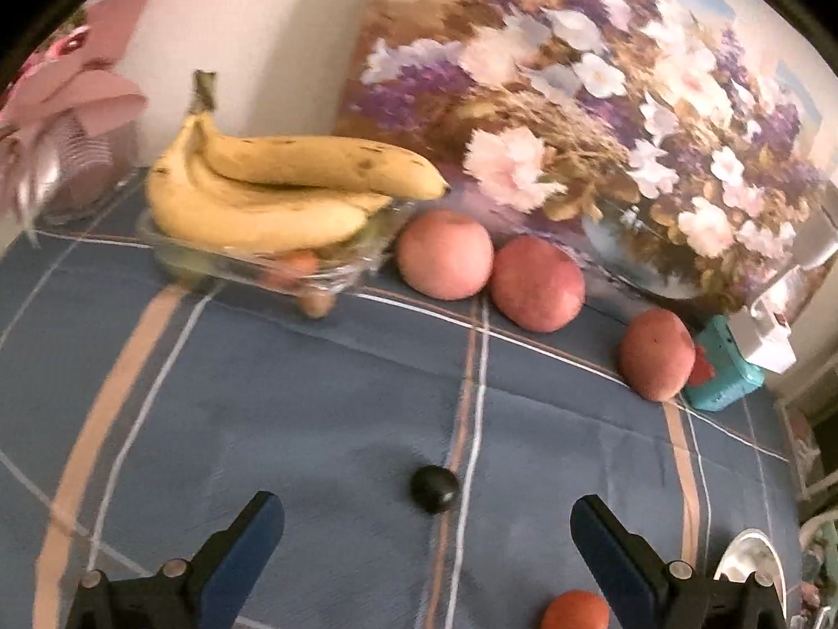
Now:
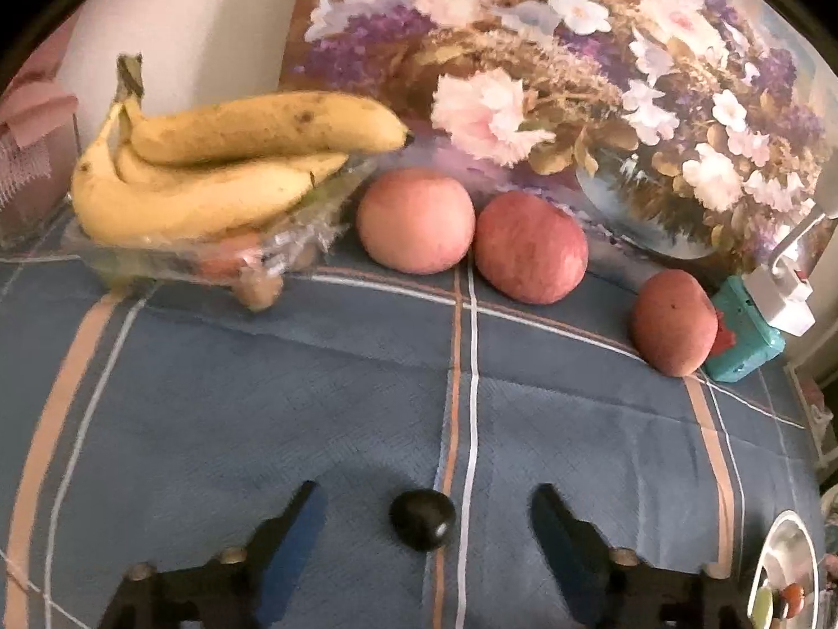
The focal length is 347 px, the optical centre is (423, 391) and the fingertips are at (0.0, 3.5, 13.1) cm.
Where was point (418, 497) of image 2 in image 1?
[433, 470]
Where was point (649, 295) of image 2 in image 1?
[635, 330]
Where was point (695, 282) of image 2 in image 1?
[678, 320]
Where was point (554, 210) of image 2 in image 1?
[558, 255]
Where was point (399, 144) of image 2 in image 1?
[438, 195]
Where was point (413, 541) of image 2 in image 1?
[426, 504]
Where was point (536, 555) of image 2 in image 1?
[519, 529]
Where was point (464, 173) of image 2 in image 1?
[487, 215]
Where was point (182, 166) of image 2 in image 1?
[251, 184]
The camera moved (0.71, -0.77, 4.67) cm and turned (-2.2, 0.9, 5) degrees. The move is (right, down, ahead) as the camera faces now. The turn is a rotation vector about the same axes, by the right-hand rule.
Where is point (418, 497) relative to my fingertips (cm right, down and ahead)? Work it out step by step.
Match in image 1: (433, 470)
Lens distortion: small
With the camera's turn undone = (433, 470) rotated by (2.2, -0.9, -5) degrees = (434, 455)
Disparity in y = 455 − 497 = -42 px
Pixels from centre = 455 − 391 = 64 px
Depth = (focal length × move down − pixels from centre × move ahead) ÷ disparity = (347 × (-0.77) − 64 × 4.67) ÷ (-42) = (-267.19 − 298.88) ÷ (-42) = -566.07 ÷ (-42) = 13.5 cm
Right of the camera ≈ -0.2 cm
Down from the camera ≈ 4.3 cm
From the fingertips = (right, down, depth) − fingertips = (-0.2, 4.3, 13.5) − (0.0, 3.5, 13.1) = (-0.2, 0.8, 0.4) cm
Between the fingers? yes
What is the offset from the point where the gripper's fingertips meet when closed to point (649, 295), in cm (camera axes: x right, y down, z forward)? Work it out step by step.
Match in image 1: (635, 330)
Lens distortion: too large to triangulate
Depth by eye ≈ 20.7 cm
Right of the camera ≈ 16.5 cm
Down from the camera ≈ -7.0 cm
From the fingertips = (right, down, depth) − fingertips = (16.5, -7.0, 20.7) − (0.0, 3.5, 13.1) = (16.5, -10.5, 7.6) cm
Between the fingers? no
